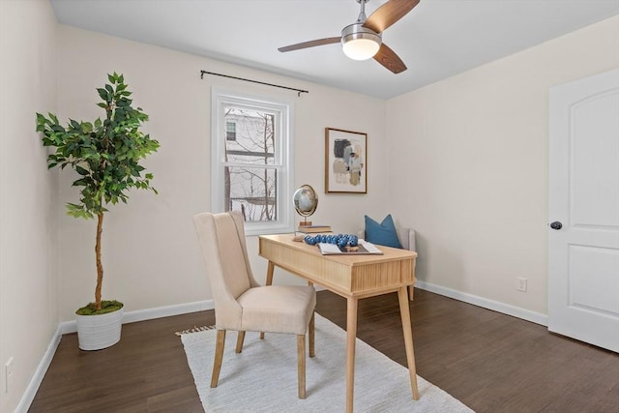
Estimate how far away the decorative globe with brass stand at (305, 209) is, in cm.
227.9
